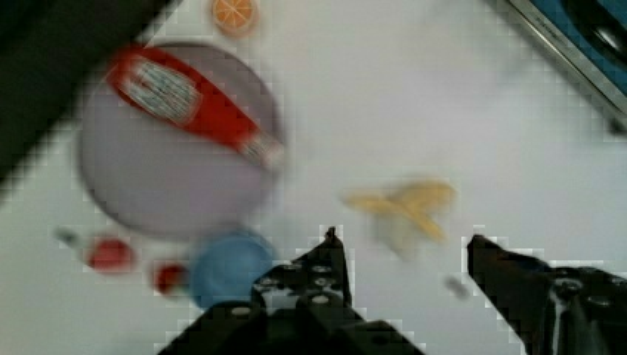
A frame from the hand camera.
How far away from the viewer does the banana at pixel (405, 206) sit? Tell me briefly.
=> I'd estimate 58.1 cm.
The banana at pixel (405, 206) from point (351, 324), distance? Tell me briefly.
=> About 50.0 cm, straight-line.
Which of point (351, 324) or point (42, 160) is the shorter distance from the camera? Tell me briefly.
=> I'd say point (351, 324).
